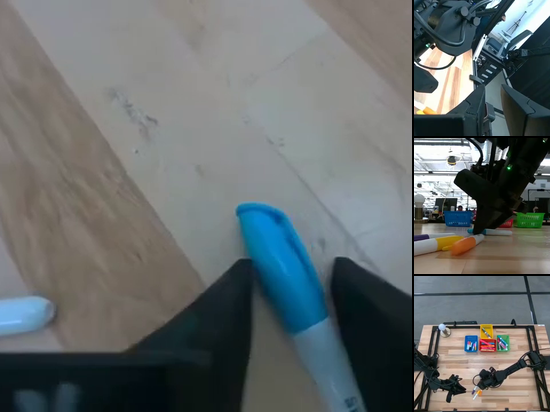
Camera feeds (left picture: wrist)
Estimate depth: the blue marker @ column 284, row 273. Give it in centimetres. Round it. Number only.

9

How far does the camera sit from the spot at pixel column 261, row 302, in centimetres? Round it. Number only.

9

From this vantage point, how far off is the spot at pixel column 69, row 138, in centimetres? Round it. Number only.

11

Judging from the image, how far is the spot at pixel column 332, row 175 from the blue marker @ column 284, row 273, in centimetres? Round it. Number only.

3

Out of the spot at pixel column 212, row 337 and the spot at pixel column 369, row 256, which one is the farther away?

spot at pixel column 369, row 256

How far away from the viewer does the spot at pixel column 98, row 294 sit, in centimetres? Round it. Number only.

10

Tell me the distance from the viewpoint to the spot at pixel column 385, row 98. Give it in centimetres. Round it. Number only.

10

